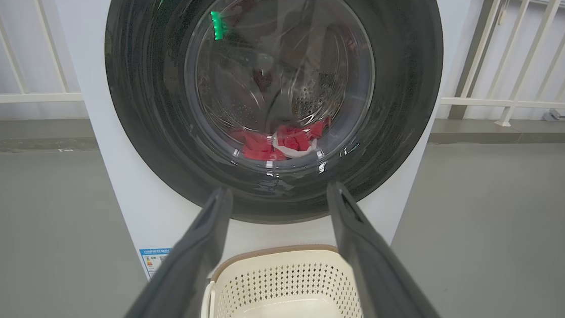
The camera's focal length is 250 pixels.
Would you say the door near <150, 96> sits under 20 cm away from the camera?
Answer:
No.
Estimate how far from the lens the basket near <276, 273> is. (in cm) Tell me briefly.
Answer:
About 52.7 cm.
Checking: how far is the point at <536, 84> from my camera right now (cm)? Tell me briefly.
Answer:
Around 108.0 cm.
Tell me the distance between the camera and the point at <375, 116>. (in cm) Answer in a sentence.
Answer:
The point at <375, 116> sits about 38.6 cm away.
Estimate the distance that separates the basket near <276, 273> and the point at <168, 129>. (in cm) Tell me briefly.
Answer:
~36.2 cm
